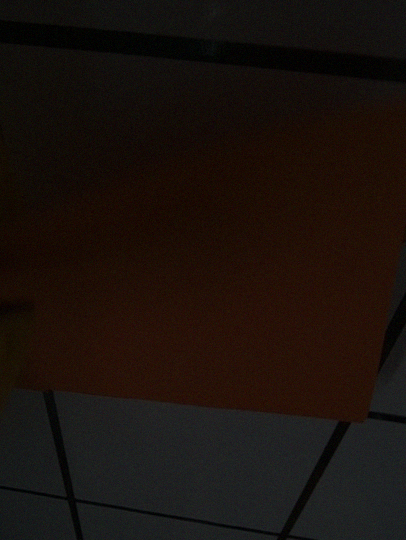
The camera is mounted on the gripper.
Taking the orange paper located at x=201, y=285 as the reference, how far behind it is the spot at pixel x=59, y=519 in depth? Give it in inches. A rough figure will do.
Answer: roughly 4 in
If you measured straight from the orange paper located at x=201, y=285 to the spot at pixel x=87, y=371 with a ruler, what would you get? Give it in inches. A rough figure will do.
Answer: roughly 2 in
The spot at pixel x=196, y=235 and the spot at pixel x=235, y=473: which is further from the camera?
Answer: the spot at pixel x=235, y=473
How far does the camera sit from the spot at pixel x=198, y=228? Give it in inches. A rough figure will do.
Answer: roughly 4 in
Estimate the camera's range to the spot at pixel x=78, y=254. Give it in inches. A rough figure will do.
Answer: roughly 4 in
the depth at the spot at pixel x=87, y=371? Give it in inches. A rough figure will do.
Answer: roughly 5 in
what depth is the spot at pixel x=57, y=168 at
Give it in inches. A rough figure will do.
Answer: roughly 4 in
